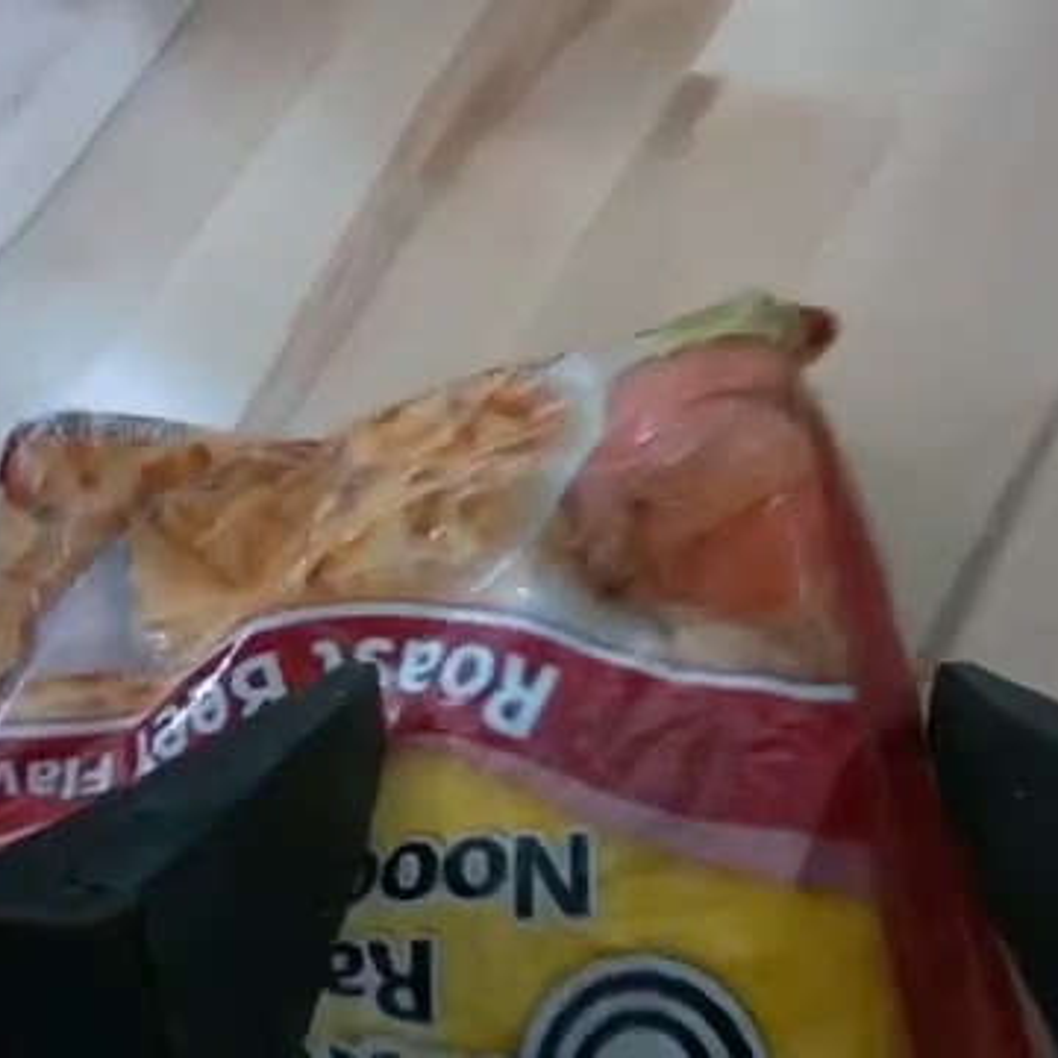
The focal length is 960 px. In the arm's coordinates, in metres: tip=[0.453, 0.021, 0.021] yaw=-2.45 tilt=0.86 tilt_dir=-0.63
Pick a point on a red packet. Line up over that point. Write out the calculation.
Red packet: at (504, 733)
Going straight down, the gripper lands at: (660, 704)
Offset right in the image ≈ -0.014 m
Offset up in the image ≈ -0.007 m
Image right, in the arm's axes = (cos(yaw), sin(yaw)) = (cos(-2.45), sin(-2.45)) = (-0.770, -0.638)
Image up, in the arm's axes = (-sin(yaw), cos(yaw)) = (0.638, -0.770)
Move = offset right · image right + offset up · image up = -0.014 · (-0.770, -0.638) + (-0.007) · (0.638, -0.770) = (0.006, 0.014) m
New position = tip + move = (0.453, 0.021) + (0.006, 0.014) = (0.459, 0.035) m
Distance to move = √(0.006² + 0.014²) = 0.015 m
Lined up before the move (within 0.02 m)? 0.015 < 0.02, so yes
